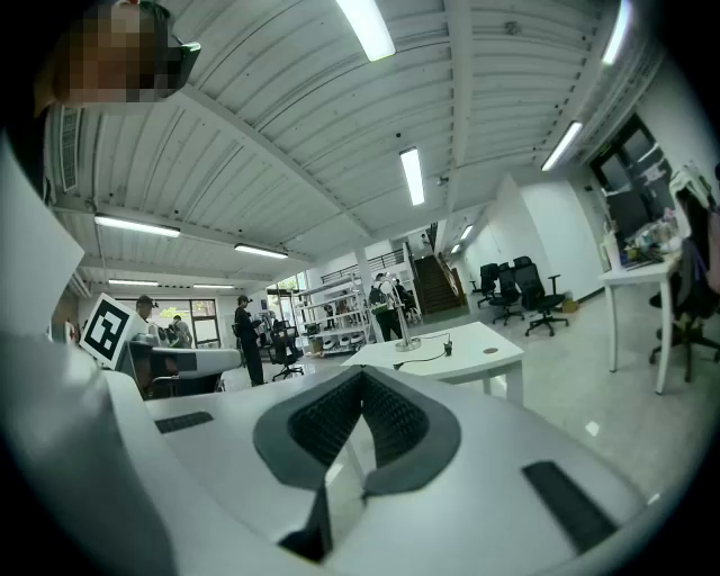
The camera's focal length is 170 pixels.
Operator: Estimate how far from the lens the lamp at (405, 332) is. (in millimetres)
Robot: Around 912mm.
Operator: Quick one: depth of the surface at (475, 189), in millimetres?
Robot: Around 2972mm.
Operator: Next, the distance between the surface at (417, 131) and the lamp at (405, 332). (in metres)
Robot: Around 2.297m.
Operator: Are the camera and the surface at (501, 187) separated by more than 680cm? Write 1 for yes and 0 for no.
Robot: 0
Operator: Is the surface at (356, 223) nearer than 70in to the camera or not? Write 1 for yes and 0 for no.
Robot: 0
